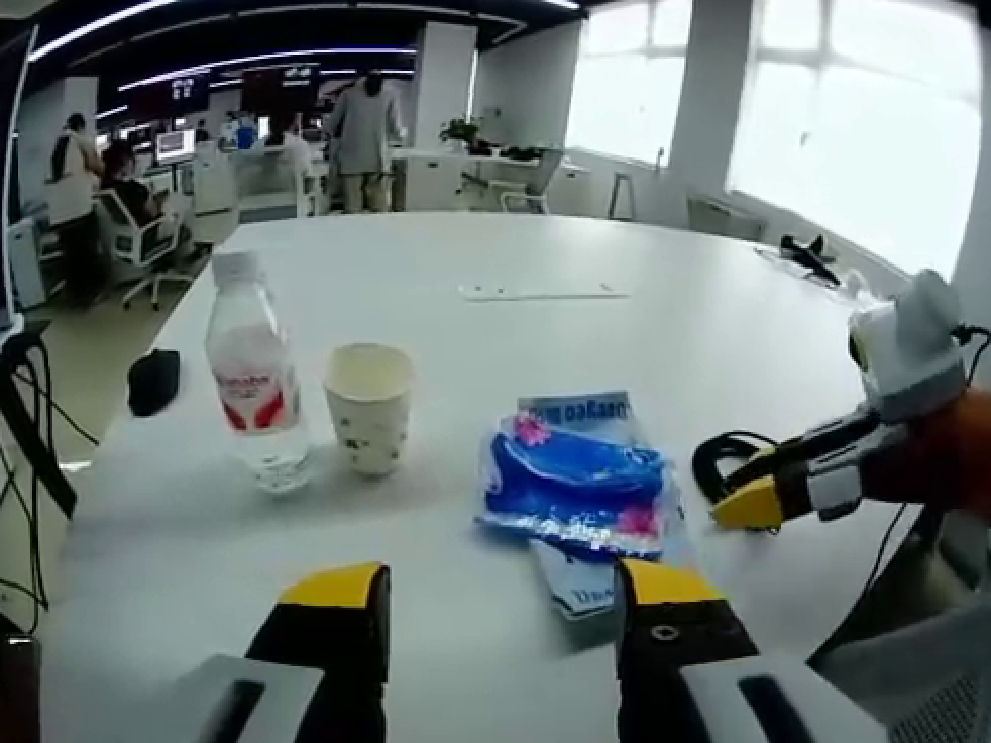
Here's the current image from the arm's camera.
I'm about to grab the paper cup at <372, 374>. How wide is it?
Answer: 5.3 cm
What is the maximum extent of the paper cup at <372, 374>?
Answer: 9.7 cm
